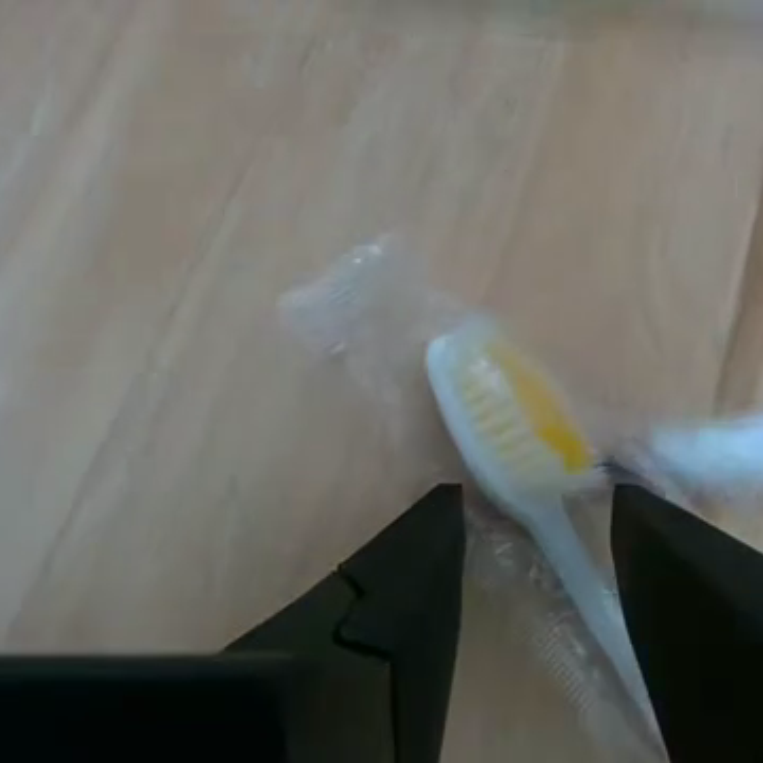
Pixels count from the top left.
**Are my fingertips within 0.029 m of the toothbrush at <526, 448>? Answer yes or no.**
yes

